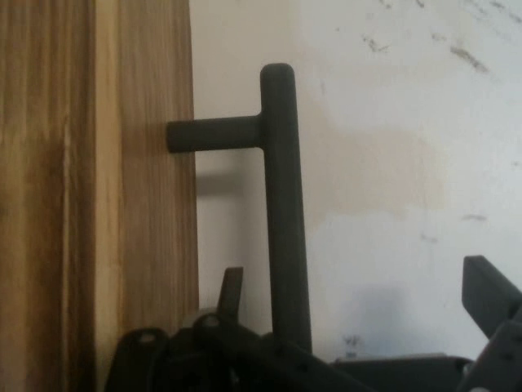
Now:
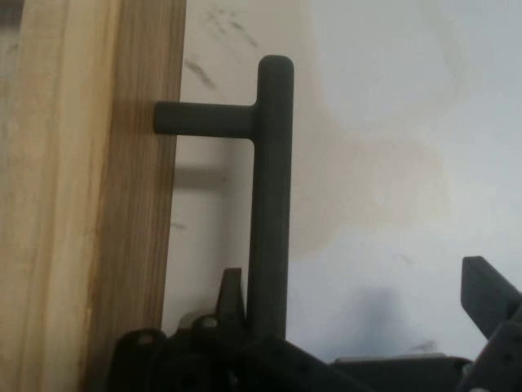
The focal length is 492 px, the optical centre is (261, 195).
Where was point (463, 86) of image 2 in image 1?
out of view
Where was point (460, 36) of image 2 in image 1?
out of view
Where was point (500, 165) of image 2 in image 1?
out of view
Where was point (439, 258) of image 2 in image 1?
out of view
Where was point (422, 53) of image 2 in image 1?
out of view
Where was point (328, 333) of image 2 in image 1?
out of view
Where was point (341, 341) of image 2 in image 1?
out of view
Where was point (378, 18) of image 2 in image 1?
out of view
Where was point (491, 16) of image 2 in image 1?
out of view
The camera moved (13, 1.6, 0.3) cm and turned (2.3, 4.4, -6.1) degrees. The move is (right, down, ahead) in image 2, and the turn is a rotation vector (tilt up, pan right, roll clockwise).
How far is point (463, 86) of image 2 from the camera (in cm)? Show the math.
Same point in image 1: out of view, so can't triangulate
Depth: about 26.9 cm
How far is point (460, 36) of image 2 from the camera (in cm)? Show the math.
Same point in image 1: out of view, so can't triangulate
Depth: about 27.4 cm
